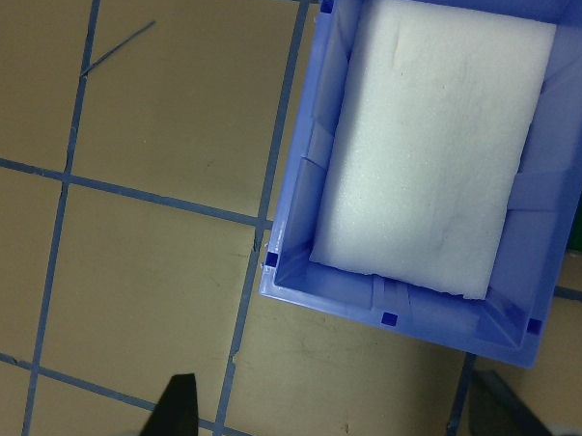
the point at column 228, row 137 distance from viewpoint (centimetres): 48.9
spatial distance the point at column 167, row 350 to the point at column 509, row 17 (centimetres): 48.7
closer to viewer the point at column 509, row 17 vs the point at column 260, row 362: point at column 509, row 17
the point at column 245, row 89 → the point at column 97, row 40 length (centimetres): 18.6
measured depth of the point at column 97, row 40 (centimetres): 51.4
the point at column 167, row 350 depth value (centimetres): 51.3
